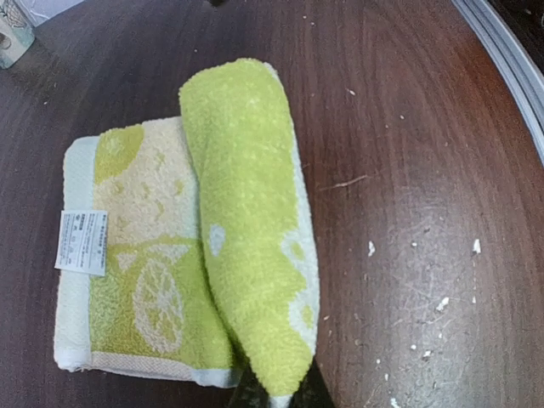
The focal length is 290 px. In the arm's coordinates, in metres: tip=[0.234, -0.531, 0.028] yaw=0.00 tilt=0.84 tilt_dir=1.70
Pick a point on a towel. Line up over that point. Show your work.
Towel: at (184, 189)
Going straight down, the gripper lands at: (282, 360)
Error right in the picture ≈ -0.041 m
Error up in the picture ≈ 0.067 m
Picture right, in the arm's axes = (cos(yaw), sin(yaw)) = (cos(0.00), sin(0.00)) = (1.000, 0.000)
Picture up, in the arm's axes = (-sin(yaw), cos(yaw)) = (0.000, 1.000)
Move = error right * picture right + error up * picture up = -0.041 * (1.000, 0.000) + 0.067 * (0.000, 1.000) = (-0.041, 0.067) m
Target = tip + move = (0.234, -0.531) + (-0.041, 0.067) = (0.193, -0.464) m
Length of the move = sqrt((-0.041)^2 + 0.067^2) = 0.079 m
Lined up before moving (within 0.02 m)? 0.079 >= 0.02, so no
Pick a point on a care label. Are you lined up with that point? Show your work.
Care label: at (83, 229)
Going straight down, the gripper lands at: (282, 360)
Error right in the picture ≈ -0.099 m
Error up in the picture ≈ 0.052 m
Picture right, in the arm's axes = (cos(yaw), sin(yaw)) = (cos(0.00), sin(0.00)) = (1.000, 0.000)
Picture up, in the arm's axes = (-sin(yaw), cos(yaw)) = (0.000, 1.000)
Move = error right * picture right + error up * picture up = -0.099 * (1.000, 0.000) + 0.052 * (0.000, 1.000) = (-0.099, 0.052) m
Target = tip + move = (0.234, -0.531) + (-0.099, 0.052) = (0.135, -0.479) m
Length of the move = sqrt((-0.099)^2 + 0.052^2) = 0.112 m
Lined up (within 0.02 m)? 0.112 >= 0.02, so no
